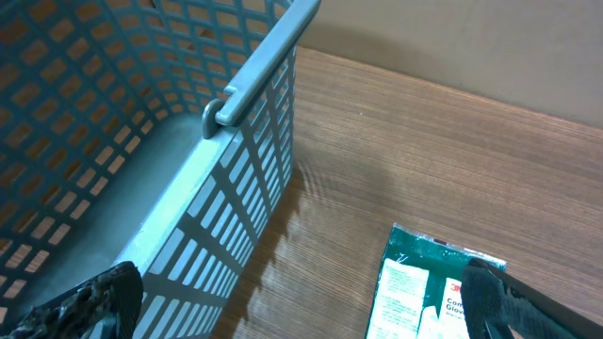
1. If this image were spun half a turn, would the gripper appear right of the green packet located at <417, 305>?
Yes.
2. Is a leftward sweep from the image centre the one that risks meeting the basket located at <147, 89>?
Yes.
